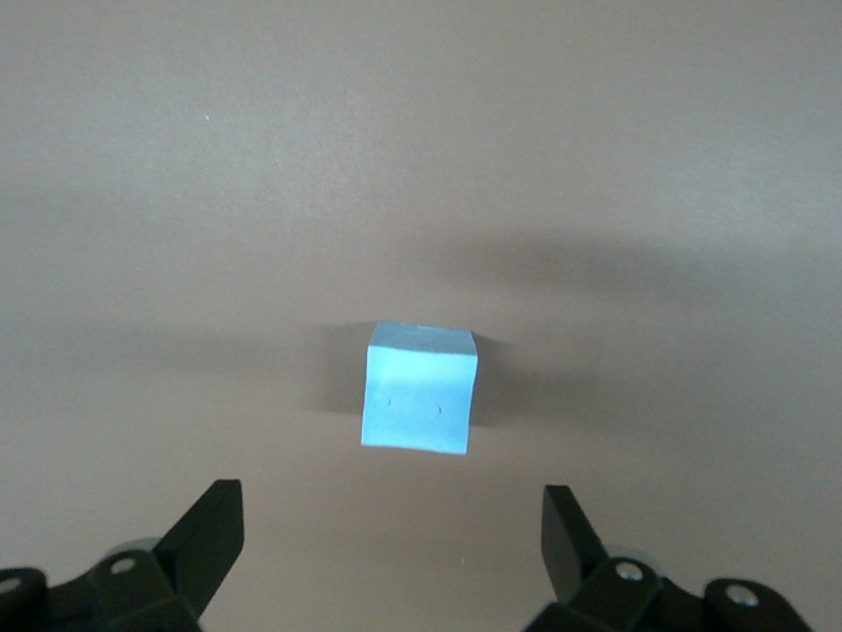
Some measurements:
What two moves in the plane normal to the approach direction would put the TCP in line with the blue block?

Right: 0.9cm, then up: 2.5cm.

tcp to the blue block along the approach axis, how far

12.6cm.

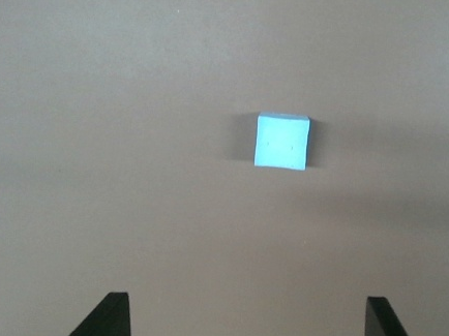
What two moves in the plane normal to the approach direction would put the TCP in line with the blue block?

Right: 2.1cm, then up: 7.3cm.

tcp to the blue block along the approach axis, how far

31.7cm.

